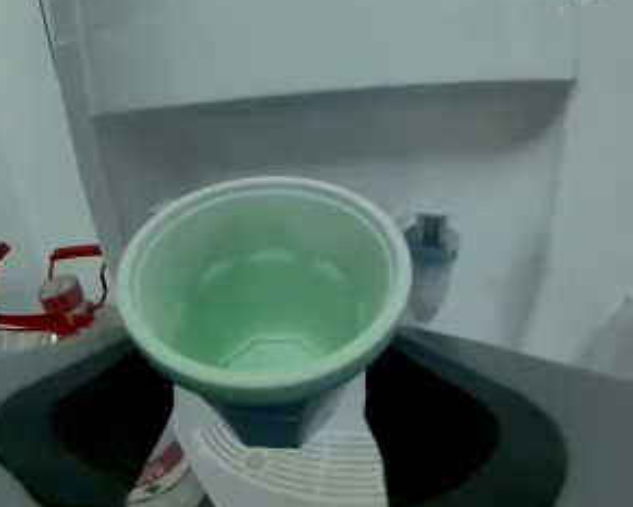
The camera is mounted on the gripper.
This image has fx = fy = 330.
Find the cup and give the pixel.

[262, 297]

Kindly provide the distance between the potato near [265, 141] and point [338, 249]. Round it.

Not in the image

How far is point [531, 11] from where the picture was taken? A rough figure will do.

97 mm

